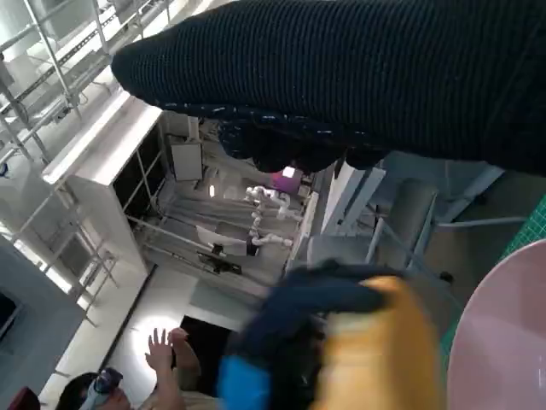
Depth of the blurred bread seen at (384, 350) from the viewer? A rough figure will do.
0.12 m
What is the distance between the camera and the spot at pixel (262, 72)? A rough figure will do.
0.08 m
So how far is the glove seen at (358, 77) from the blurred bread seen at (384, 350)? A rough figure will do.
0.09 m
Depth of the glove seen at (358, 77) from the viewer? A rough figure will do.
0.07 m
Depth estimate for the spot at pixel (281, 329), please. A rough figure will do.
0.14 m
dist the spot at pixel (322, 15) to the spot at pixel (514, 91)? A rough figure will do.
0.04 m
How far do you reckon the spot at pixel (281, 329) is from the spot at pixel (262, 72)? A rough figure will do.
0.11 m
